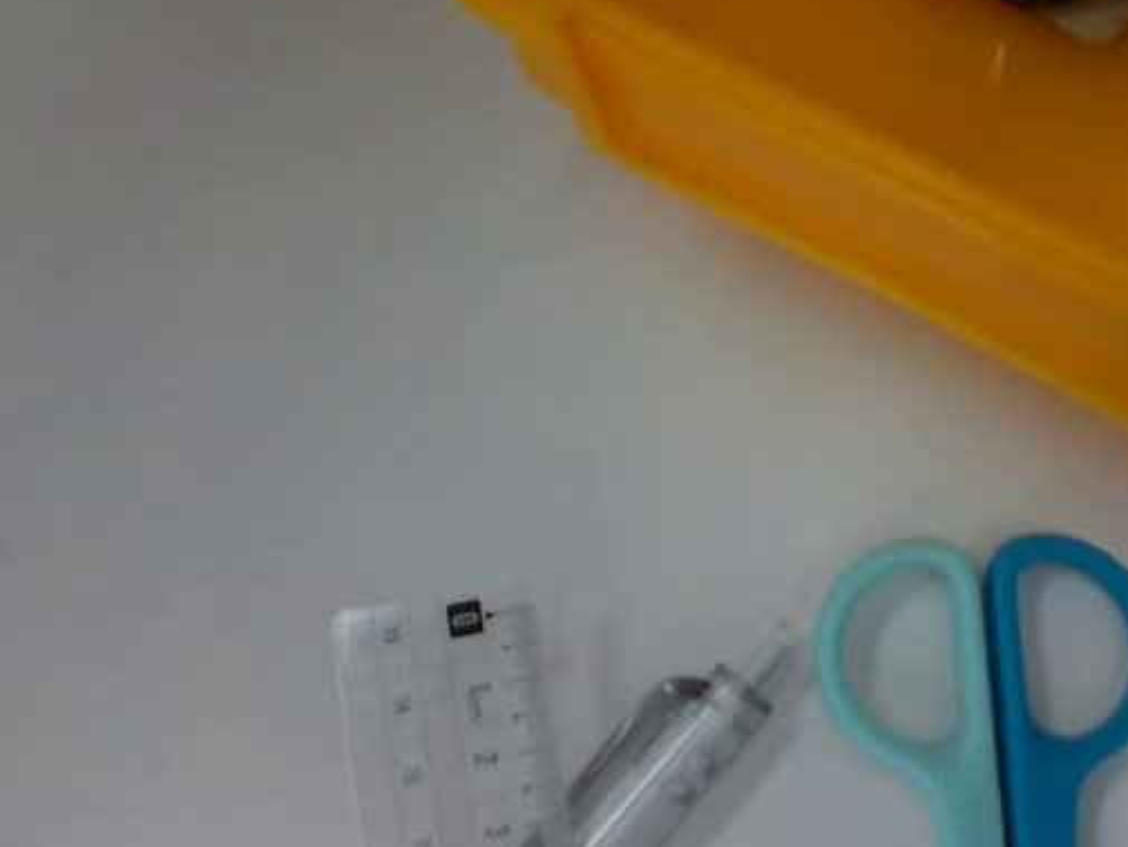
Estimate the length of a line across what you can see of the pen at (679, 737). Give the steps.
Actual size ≈ 1.7 cm
Opposite edges: (640, 700), (720, 777)
Size in the image = √((720 - 640)² + (777 - 700)²) = 111 px
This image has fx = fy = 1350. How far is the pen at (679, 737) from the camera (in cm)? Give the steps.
Distance from the camera = focal length · actual size / size in the image = 1350 · 1.7 / 111 = 20.7 cm
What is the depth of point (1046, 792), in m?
0.208
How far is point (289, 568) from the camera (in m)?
0.223
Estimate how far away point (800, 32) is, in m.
0.250
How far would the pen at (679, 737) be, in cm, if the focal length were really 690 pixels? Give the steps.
Distance from the camera = focal length · actual size / size in the image = 690 · 1.7 / 111 = 10.6 cm
